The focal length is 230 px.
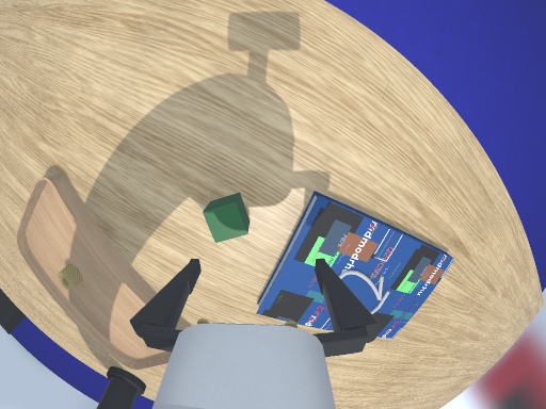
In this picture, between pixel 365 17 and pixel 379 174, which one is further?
pixel 365 17

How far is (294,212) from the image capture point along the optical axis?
0.20m

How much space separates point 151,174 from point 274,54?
0.15 meters

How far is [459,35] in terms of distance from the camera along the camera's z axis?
2.070 ft

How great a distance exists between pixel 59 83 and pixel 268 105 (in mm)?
246

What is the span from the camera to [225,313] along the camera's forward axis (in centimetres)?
24.0

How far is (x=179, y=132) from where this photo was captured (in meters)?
0.18

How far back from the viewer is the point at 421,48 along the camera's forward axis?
67.6 centimetres

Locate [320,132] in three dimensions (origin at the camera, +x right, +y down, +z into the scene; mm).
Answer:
(40, -60, 181)

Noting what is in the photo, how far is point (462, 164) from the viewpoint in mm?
192

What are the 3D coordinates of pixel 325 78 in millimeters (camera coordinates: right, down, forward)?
(44, -106, 166)

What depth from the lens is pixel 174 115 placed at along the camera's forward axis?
0.17m

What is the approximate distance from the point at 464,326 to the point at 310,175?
0.46m

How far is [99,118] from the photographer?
167mm

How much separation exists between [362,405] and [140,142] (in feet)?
2.19

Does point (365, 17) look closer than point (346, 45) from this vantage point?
No

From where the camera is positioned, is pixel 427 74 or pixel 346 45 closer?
pixel 346 45
